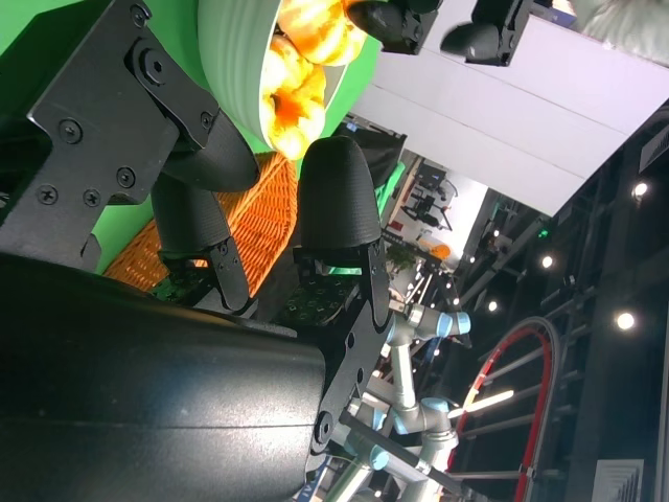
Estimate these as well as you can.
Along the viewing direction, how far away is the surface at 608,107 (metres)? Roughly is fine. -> About 2.20 m from the camera.
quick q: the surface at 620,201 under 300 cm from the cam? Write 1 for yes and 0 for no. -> 0
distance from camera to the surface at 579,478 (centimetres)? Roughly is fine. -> The camera is 305 cm from the surface at 579,478.
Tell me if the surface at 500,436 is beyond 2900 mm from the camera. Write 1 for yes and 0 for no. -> 1
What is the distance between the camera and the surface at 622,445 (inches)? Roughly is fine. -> I'd estimate 111 in.
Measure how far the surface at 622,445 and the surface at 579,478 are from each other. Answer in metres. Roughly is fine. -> My estimate is 0.47 m.
